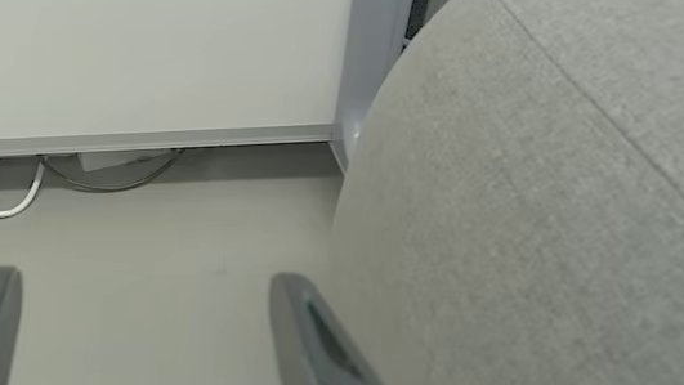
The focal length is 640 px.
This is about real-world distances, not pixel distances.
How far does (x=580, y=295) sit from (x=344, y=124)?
0.513 metres

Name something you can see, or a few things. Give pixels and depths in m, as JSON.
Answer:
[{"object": "seat", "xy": [683, 250], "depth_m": 0.174}]

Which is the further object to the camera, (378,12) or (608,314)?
(378,12)

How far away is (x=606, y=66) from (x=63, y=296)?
1.599ft

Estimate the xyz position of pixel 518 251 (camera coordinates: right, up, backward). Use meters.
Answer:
(0.051, -0.018, -0.211)

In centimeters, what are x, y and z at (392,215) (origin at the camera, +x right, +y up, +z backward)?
(2.0, -1.1, -29.6)

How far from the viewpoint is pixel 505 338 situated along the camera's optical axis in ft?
0.671

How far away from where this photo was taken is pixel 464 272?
23.2cm

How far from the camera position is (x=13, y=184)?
2.191ft

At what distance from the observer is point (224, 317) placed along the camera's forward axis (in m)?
0.570

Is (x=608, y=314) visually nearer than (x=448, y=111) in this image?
Yes

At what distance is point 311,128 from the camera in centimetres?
69.7

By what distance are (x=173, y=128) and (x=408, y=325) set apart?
452 mm

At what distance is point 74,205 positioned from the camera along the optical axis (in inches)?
26.10

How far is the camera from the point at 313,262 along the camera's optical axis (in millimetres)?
646

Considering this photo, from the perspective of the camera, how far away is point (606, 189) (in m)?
0.199

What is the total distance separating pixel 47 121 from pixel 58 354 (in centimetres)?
25.0

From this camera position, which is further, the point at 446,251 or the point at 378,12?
the point at 378,12
